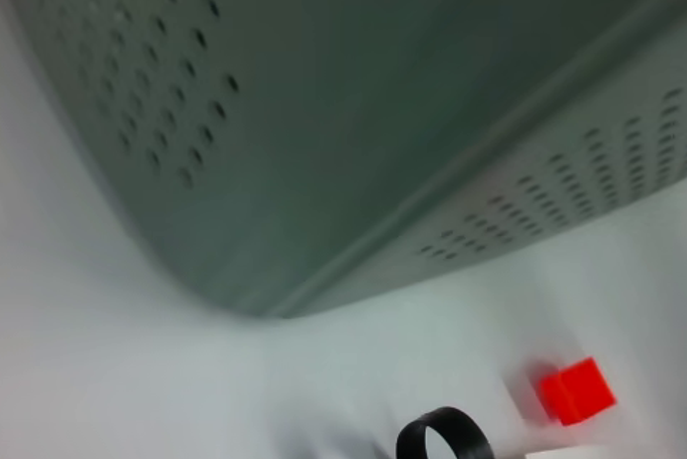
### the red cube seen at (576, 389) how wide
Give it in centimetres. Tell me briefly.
The real width of the red cube seen at (576, 389) is roughly 1.9 cm.

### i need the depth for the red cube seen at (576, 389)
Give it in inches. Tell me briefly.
In camera coordinates, the red cube seen at (576, 389) has a depth of 10.5 in.

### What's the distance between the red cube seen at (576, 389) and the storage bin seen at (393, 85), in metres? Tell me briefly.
Straight-line distance, the red cube seen at (576, 389) to the storage bin seen at (393, 85): 0.168 m.

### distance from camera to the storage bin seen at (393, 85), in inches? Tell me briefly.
The z-distance from the camera to the storage bin seen at (393, 85) is 5.2 in.

